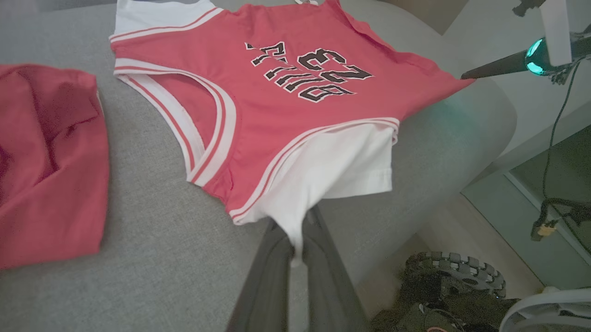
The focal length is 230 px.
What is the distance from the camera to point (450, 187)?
32.7 centimetres

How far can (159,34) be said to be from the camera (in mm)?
273

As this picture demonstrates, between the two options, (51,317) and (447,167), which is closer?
(51,317)

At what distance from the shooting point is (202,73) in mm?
253

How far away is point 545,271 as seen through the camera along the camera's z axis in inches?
30.58

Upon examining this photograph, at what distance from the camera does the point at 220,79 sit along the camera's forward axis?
25.5 cm

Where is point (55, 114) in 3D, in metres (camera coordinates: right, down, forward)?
(-0.187, -0.049, 0.166)

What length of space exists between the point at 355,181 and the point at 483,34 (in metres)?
1.04

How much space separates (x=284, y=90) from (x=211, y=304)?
228 millimetres

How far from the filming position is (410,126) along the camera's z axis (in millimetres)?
332

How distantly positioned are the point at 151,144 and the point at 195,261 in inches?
4.54

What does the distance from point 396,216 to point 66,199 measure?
0.31 meters

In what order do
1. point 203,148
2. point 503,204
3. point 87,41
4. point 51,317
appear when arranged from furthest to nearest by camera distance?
point 503,204
point 87,41
point 203,148
point 51,317

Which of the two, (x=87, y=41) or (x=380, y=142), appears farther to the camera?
(x=87, y=41)

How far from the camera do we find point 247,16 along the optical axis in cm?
32.5

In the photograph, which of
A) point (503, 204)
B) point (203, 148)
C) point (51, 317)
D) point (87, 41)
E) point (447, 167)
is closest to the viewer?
point (51, 317)

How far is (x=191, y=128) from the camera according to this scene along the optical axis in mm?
225

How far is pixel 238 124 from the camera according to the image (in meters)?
0.22

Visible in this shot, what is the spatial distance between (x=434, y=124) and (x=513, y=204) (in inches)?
30.76

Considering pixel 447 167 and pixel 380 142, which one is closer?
pixel 380 142

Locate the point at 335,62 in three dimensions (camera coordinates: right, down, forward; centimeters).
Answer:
(6.0, -17.2, 33.6)

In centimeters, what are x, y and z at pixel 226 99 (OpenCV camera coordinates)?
(-7.2, -8.0, 23.4)

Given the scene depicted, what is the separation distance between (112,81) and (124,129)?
6.8 centimetres
